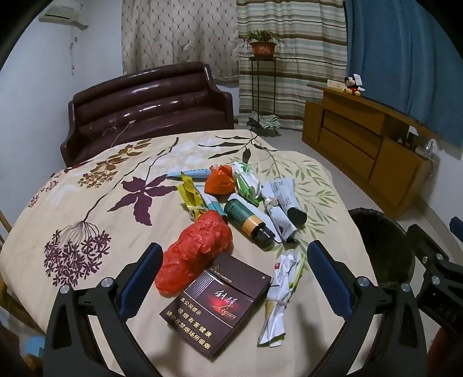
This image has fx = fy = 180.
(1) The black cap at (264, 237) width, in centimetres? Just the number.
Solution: 2.1
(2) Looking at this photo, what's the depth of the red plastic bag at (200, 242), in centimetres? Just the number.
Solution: 14.9
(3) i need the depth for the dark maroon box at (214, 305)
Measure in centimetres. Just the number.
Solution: 12.3
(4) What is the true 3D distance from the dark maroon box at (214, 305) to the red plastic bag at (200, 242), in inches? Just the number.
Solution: 2.2
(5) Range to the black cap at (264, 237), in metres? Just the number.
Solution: 0.185
